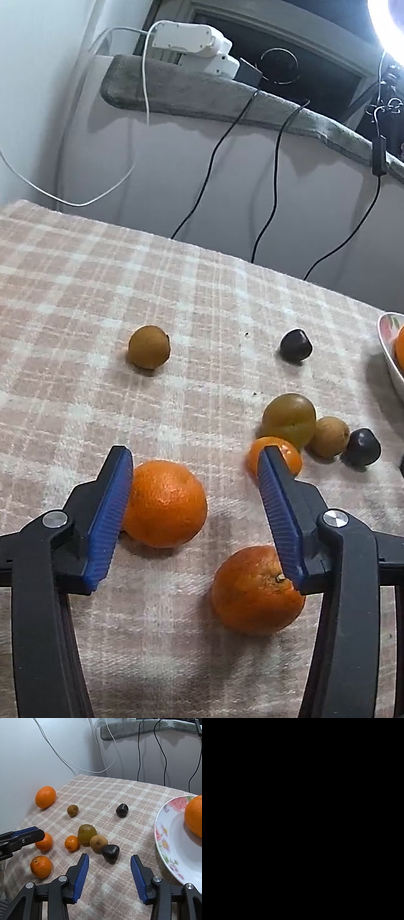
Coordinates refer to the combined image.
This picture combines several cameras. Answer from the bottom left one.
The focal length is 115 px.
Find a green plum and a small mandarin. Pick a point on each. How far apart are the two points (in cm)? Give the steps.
Green plum: at (87, 833), depth: about 17.9 cm
Small mandarin: at (71, 842), depth: about 17.7 cm
Difference in the image plane: about 2.9 cm
Depth difference = 17.9 - 17.7 = 0.2 cm
Total distance = sqrt(difference in the image plane^2 + depth difference^2) = sqrt(2.9^2 + 0.2^2) = 2.9 cm
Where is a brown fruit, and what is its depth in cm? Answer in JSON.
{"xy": [98, 843], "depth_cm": 16.5}
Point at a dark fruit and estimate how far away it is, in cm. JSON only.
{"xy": [111, 853], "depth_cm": 15.1}
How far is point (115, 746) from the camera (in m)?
0.41
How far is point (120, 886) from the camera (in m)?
0.13
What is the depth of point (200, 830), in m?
0.12
